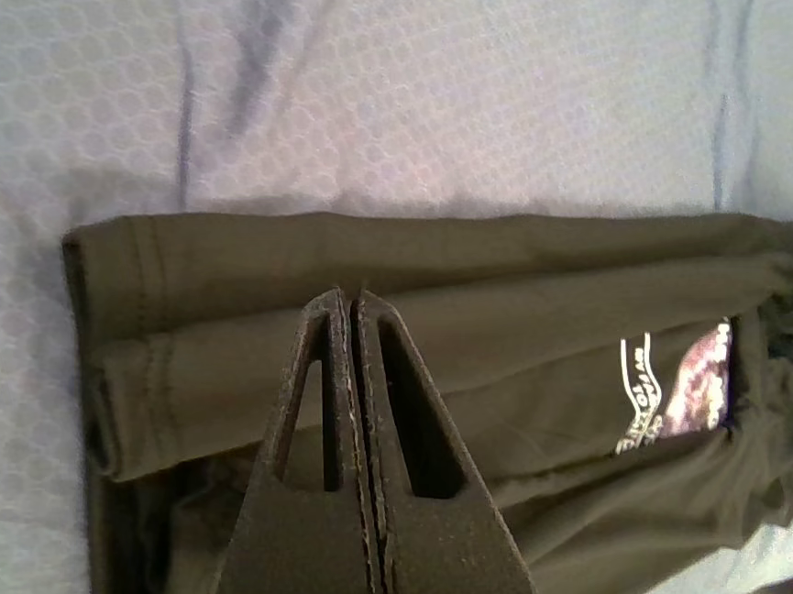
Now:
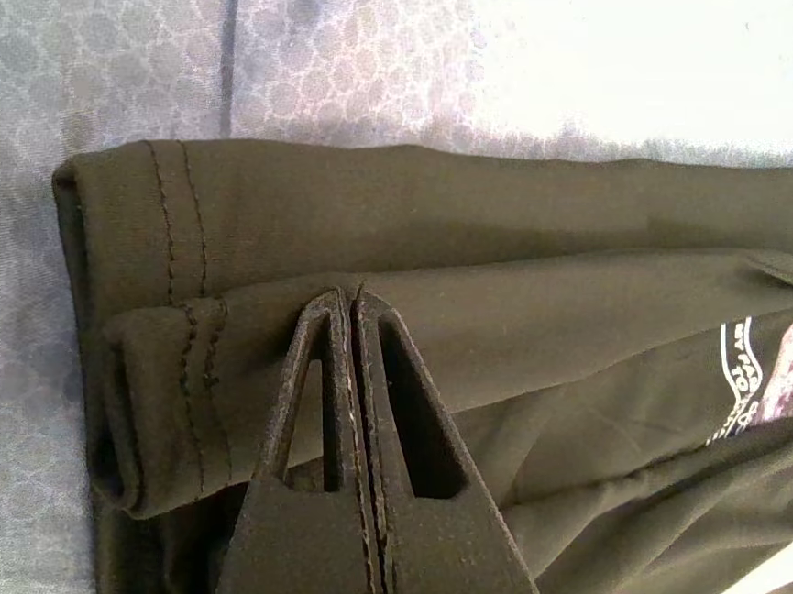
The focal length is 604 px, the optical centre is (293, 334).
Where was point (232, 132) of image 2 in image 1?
[187, 208]
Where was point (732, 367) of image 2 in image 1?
[633, 385]
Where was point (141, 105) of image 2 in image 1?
[122, 191]
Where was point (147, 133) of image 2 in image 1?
[126, 210]
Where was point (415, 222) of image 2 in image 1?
[329, 267]
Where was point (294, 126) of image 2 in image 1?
[233, 202]
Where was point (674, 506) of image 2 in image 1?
[579, 500]
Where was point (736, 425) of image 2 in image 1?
[644, 437]
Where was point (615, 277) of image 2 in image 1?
[504, 307]
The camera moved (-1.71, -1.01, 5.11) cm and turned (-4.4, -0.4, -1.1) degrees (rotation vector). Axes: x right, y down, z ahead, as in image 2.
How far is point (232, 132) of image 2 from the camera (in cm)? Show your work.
Same point in image 1: (187, 208)
Lens distortion: small
Without the rotation = (187, 208) rotated by (4.4, 0.4, 1.1) degrees = (192, 157)
Disparity in x = 192 − 232 = -40 px
Pixels from centre = 192 − 293 = -101 px
Depth = (focal length × move right − pixels from centre × move ahead) / disparity = (604 × (-1.71) − (-101) × 5.11) / (-40) = (-1032.84 − (-516.11)) / (-40) = -516.73 / (-40) = 12.9 cm
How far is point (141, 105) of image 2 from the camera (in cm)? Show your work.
Same point in image 1: (122, 191)
Lens distortion: small
Without the rotation = (122, 191) rotated by (4.4, 0.4, 1.1) degrees = (126, 138)
Disparity in y = 138 − 105 = 33 px
Pixels from centre = 138 − 334 = -196 px
Depth = (focal length × move down − pixels from centre × move ahead) / disparity = (604 × (-1.01) − (-196) × 5.11) / 33 = (-610.04 − (-1001.56)) / 33 = 391.52 / 33 = 11.9 cm
